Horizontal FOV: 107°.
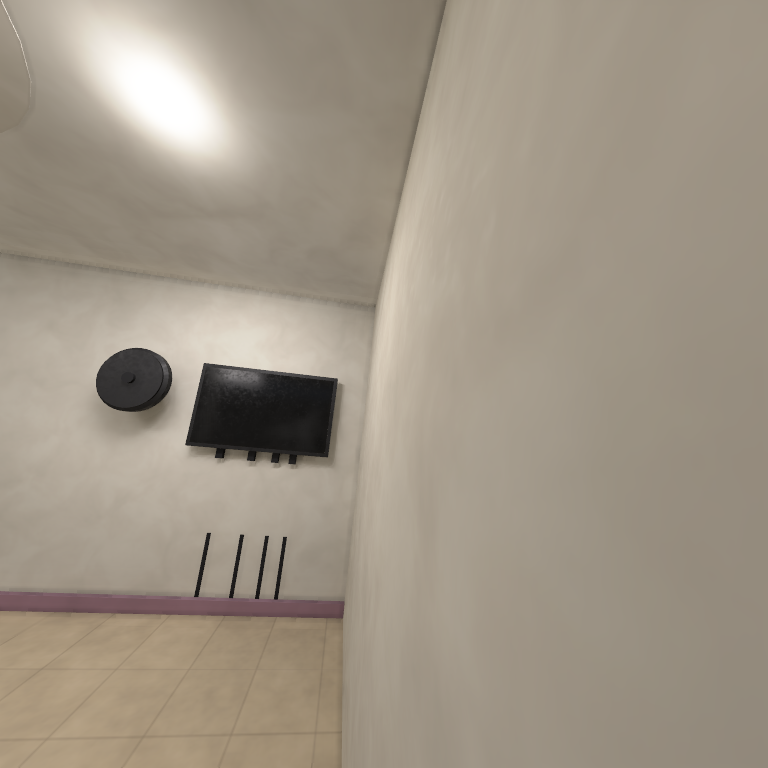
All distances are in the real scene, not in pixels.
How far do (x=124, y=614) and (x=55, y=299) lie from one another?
121.42 inches

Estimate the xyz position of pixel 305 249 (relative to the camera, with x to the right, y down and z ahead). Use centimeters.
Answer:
(-66.9, -114.5, 242.8)

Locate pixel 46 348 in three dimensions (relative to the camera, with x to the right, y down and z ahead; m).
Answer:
(-3.323, -0.350, 2.807)

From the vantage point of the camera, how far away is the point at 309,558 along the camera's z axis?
2.765 metres

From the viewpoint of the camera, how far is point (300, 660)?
2120 mm

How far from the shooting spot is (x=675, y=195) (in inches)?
6.66

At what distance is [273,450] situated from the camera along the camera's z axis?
2.814 metres

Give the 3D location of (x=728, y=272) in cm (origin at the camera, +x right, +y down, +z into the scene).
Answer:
(17.0, -5.5, 14.0)

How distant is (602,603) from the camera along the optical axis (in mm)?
185

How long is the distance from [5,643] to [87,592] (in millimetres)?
471

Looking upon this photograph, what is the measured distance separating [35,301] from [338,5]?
3.855 metres

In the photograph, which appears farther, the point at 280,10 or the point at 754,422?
the point at 280,10

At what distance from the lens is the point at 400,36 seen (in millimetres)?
1109

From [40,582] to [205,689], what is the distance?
194.5cm

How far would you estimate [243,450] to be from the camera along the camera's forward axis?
287.0cm

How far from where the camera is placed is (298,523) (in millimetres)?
2811

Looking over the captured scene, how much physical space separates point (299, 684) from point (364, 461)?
1503 millimetres

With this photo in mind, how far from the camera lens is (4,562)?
2448mm

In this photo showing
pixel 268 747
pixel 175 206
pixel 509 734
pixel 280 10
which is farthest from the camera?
pixel 175 206

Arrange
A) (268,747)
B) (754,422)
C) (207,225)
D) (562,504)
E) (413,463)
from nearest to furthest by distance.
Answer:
(754,422) → (562,504) → (413,463) → (268,747) → (207,225)

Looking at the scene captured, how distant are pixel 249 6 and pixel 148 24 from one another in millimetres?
446

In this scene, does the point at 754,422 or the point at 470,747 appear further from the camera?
the point at 470,747

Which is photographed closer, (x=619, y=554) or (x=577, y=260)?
(x=619, y=554)
